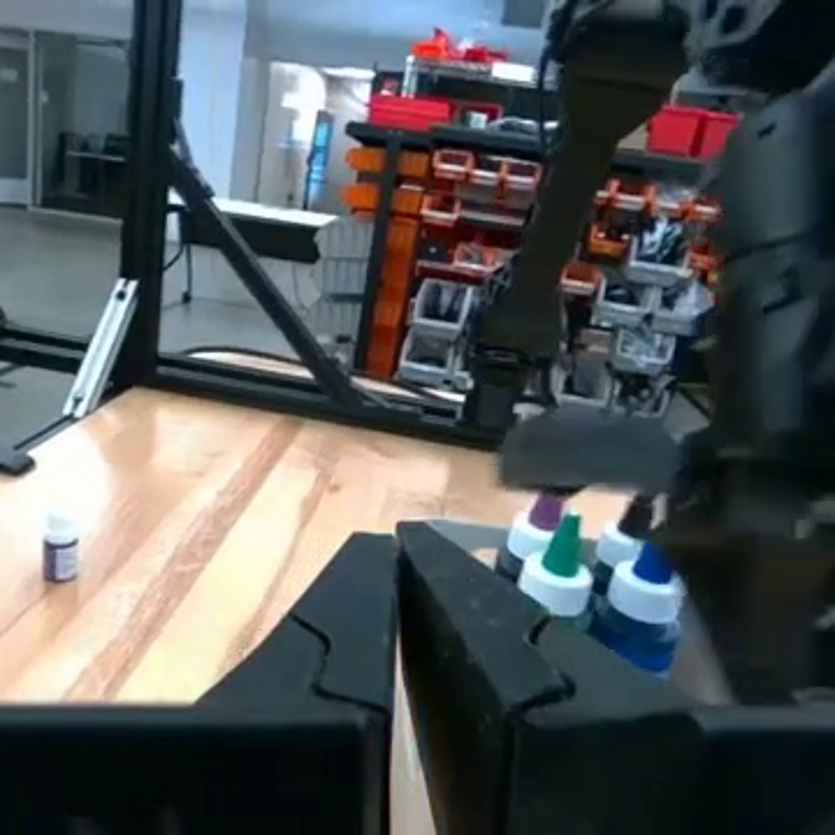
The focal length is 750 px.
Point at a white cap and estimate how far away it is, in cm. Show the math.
Location: (562, 592)
Edges: (523, 573), (590, 599)
Size in the image = √((590 − 523)² + (599 − 573)²) = 72 px
Physical size ≈ 2.8 cm
Distance from the camera = focal length × physical size / size in the image = 750 × 2.8 / 72 = 29.2 cm
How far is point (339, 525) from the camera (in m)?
0.536
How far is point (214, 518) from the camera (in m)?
0.522
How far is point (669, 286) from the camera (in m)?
2.109
